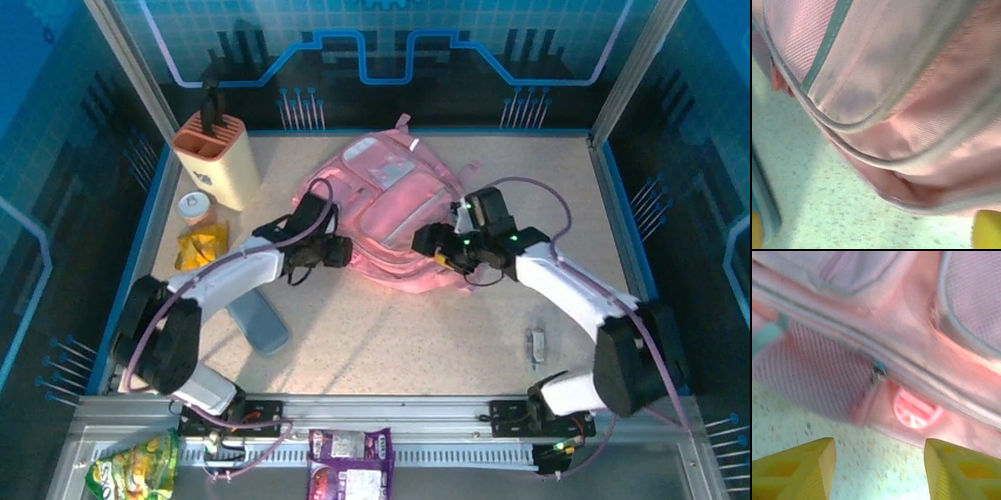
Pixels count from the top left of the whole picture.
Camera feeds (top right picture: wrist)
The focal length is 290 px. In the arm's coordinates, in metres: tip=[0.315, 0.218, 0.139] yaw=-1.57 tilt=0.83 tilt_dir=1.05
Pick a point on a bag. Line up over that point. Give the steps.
Bag: at (943, 56)
Going straight down, the gripper lands at: (966, 177)
Error right in the picture ≈ -0.002 m
Error up in the picture ≈ 0.058 m
Picture right, in the arm's axes = (cos(yaw), sin(yaw)) = (cos(-1.57), sin(-1.57)) = (0.001, -1.000)
Picture up, in the arm's axes = (-sin(yaw), cos(yaw)) = (1.000, 0.001)
Move = error right × picture right + error up × picture up = -0.002 × (0.001, -1.000) + 0.058 × (1.000, 0.001) = (0.058, 0.002) m
Target = tip + move = (0.315, 0.218) + (0.058, 0.002) = (0.373, 0.220) m
Distance to move = √(0.058² + 0.002²) = 0.058 m
Lined up before moving (within 0.02 m)? 0.058 ≥ 0.02, so no
